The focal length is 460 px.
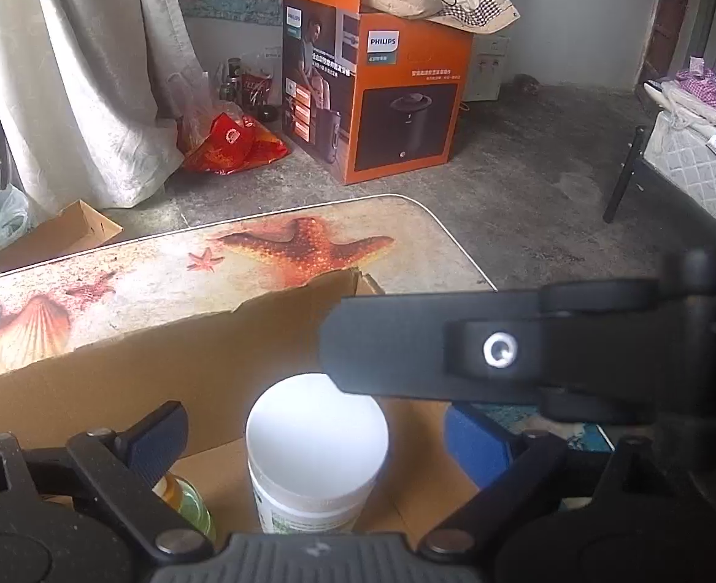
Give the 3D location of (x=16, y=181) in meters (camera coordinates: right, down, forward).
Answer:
(-0.925, -0.308, 0.979)

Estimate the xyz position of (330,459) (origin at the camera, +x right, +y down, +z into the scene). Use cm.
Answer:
(-0.9, 5.7, 14.9)

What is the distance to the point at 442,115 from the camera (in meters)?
1.351

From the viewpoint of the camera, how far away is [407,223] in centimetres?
45.0

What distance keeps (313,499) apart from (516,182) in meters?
1.519

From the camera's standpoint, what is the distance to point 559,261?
47.40 inches

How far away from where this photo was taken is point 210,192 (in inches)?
50.67

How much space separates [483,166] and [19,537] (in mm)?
1639

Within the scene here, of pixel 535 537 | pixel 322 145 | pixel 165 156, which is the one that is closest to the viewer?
pixel 535 537

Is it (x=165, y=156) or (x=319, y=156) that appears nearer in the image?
(x=165, y=156)

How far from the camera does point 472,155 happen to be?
1.576m

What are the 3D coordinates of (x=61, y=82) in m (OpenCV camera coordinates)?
(-0.712, -0.518, 0.868)

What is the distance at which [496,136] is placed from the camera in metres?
1.723

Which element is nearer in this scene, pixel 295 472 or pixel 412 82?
pixel 295 472

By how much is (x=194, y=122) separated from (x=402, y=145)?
638 mm

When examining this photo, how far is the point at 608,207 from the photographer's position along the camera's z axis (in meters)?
1.350

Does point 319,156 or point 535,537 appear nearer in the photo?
point 535,537

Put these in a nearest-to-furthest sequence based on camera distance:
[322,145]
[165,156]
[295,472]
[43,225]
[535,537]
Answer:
[535,537], [295,472], [43,225], [165,156], [322,145]

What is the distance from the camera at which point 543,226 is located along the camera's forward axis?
1.310 meters

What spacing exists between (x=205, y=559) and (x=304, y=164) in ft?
4.800

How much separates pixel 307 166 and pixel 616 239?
102.7cm

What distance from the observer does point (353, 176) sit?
1357mm
